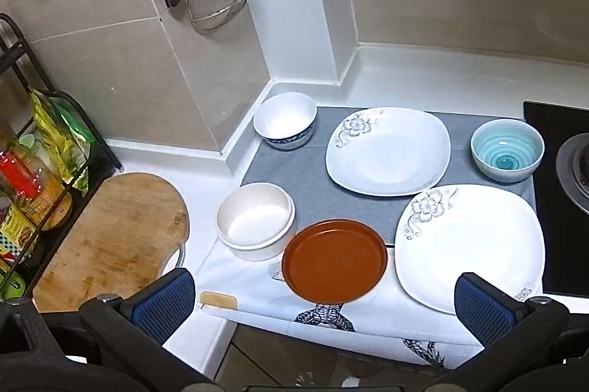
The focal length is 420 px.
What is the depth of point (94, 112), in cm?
75.1
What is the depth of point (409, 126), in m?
0.727
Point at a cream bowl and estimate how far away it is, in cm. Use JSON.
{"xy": [256, 222], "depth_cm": 64.1}
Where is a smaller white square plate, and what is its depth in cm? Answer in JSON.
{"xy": [388, 150], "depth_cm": 71.4}
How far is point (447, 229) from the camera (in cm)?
59.1
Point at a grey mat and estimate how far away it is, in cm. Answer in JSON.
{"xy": [308, 189], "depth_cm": 69.0}
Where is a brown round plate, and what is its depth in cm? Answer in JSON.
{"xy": [335, 261], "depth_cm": 58.3}
